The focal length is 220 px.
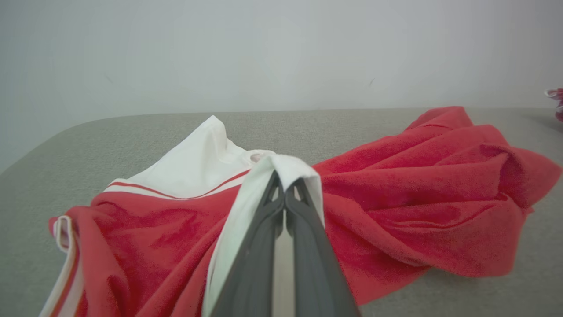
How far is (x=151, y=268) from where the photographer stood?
0.472 feet

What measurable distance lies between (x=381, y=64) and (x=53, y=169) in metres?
0.607

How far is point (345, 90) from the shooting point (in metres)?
0.513

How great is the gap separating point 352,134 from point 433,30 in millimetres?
385

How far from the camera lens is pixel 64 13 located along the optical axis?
1.214 ft

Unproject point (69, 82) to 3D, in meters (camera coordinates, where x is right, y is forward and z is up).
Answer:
(-0.471, 0.441, 0.187)

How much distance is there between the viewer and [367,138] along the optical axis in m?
0.275

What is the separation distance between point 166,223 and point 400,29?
558 millimetres

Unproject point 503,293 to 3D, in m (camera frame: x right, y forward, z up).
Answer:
(0.154, 0.138, -0.088)

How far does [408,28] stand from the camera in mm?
444

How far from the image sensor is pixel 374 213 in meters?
0.156

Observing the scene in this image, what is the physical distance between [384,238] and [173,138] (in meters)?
0.273

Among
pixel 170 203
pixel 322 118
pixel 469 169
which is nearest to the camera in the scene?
pixel 469 169

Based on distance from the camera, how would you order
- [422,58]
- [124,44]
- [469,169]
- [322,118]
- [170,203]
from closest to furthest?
[469,169] < [170,203] < [322,118] < [124,44] < [422,58]

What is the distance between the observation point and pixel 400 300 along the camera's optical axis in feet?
0.449

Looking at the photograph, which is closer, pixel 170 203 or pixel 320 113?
pixel 170 203

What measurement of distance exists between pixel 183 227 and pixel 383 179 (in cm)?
15.5

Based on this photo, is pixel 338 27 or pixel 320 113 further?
pixel 338 27

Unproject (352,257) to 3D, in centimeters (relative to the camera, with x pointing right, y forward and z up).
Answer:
(5.1, 15.5, -6.6)

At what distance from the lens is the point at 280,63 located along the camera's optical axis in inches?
18.34

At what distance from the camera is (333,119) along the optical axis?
1.079 feet

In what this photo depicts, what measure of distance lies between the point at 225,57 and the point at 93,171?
1.105 feet
